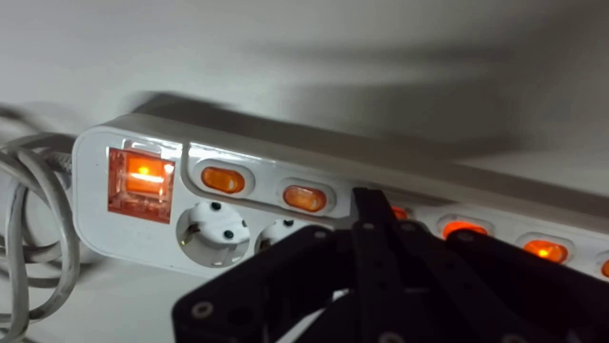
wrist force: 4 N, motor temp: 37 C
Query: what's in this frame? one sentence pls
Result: A black gripper is in front of a white power strip with round sockets and a row of orange switches, some of them lit, with a coiled cable at the left.
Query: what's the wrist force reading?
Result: The wrist force reads 4 N.
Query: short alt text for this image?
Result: Gripper over a switched power strip
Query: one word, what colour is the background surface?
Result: White
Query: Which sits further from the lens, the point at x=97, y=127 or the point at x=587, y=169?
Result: The point at x=587, y=169.
